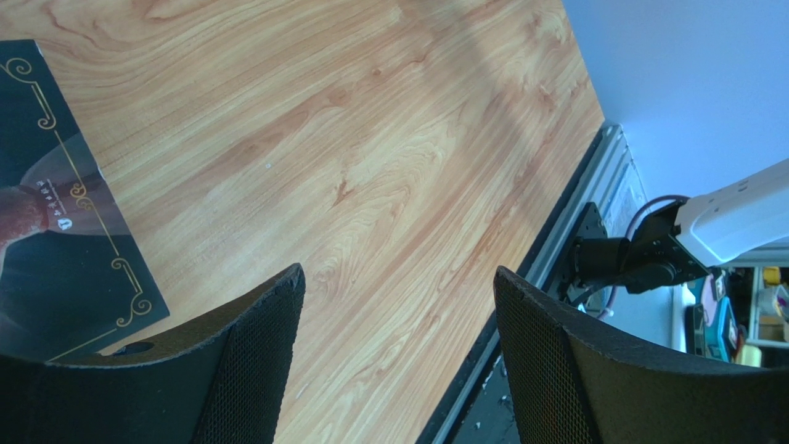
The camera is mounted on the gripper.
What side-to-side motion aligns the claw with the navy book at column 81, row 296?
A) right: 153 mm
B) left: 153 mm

B

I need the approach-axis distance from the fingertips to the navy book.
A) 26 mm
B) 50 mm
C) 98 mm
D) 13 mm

D

